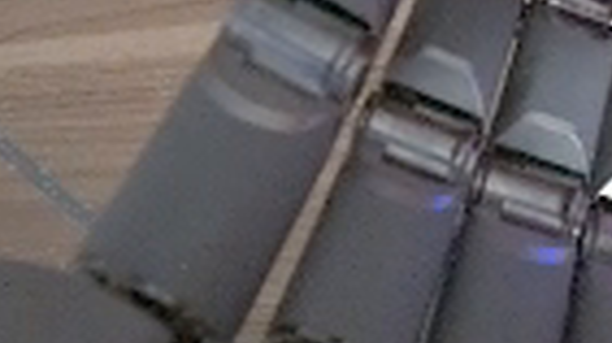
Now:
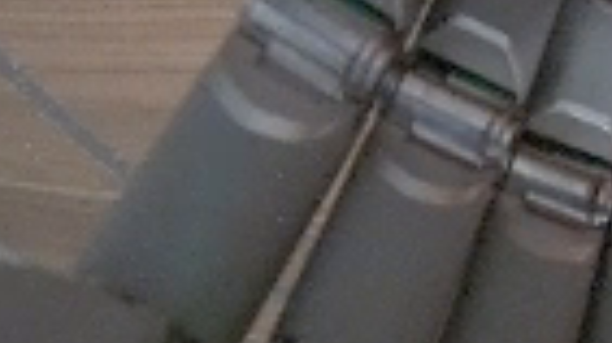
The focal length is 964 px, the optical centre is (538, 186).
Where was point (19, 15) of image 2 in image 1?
[51, 122]
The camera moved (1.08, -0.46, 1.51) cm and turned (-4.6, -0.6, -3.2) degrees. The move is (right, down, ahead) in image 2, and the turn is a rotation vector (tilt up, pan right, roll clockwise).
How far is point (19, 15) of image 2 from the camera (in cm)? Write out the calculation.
Match in image 1: (51, 122)
Lens distortion: small, but non-square pixels can throw off triangulation
Estimated depth ~ 38.3 cm
